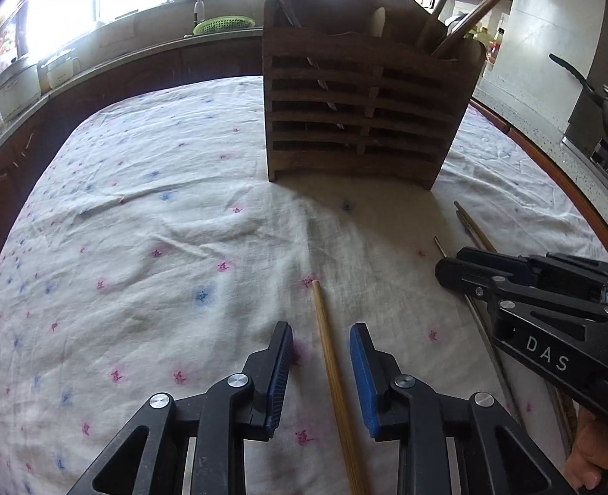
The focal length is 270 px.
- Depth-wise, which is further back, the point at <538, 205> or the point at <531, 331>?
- the point at <538, 205>
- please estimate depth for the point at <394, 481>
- 8.1 cm
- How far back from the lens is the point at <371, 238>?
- 17.3 cm
